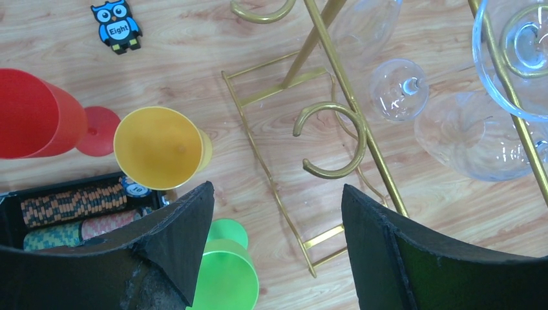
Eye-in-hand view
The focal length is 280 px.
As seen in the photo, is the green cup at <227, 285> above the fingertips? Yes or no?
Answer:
No
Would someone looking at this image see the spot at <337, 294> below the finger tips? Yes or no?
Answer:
Yes
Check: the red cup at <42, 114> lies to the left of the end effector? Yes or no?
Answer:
Yes
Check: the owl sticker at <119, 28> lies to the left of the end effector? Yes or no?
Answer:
Yes
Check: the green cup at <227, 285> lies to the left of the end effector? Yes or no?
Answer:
Yes
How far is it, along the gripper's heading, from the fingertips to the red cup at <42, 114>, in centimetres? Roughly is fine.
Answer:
Approx. 16 centimetres
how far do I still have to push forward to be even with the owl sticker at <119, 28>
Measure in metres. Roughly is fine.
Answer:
Approx. 0.31 metres
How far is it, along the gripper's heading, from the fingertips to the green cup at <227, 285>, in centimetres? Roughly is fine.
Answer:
Approx. 1 centimetre
